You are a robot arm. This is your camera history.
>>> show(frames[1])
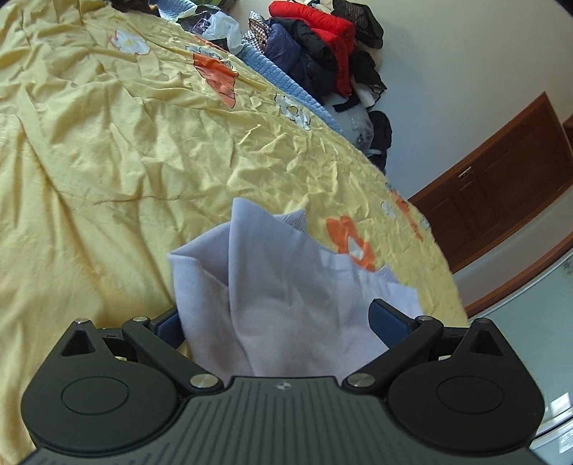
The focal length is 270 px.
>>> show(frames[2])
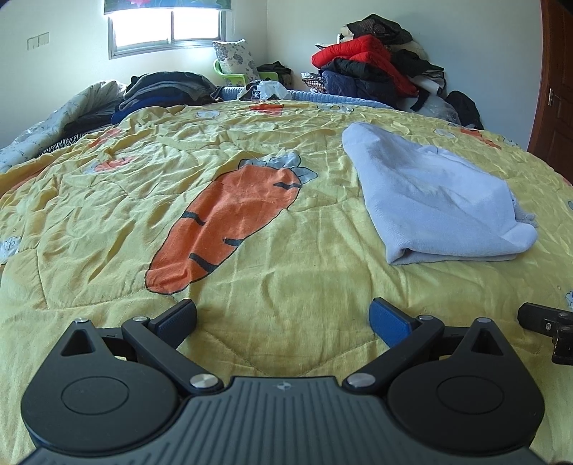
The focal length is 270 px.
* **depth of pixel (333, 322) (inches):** 5.8
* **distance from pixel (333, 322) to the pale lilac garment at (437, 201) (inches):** 5.7
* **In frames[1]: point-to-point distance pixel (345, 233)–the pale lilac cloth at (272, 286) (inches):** 7.3
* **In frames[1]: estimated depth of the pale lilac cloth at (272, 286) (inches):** 7.4
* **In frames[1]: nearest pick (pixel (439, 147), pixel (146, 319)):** pixel (146, 319)
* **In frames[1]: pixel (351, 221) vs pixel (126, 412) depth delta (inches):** 13.1
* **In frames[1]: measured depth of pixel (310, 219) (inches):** 11.8
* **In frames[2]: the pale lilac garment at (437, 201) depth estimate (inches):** 8.1
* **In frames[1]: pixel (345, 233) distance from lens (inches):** 13.6
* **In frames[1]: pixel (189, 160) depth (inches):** 8.2
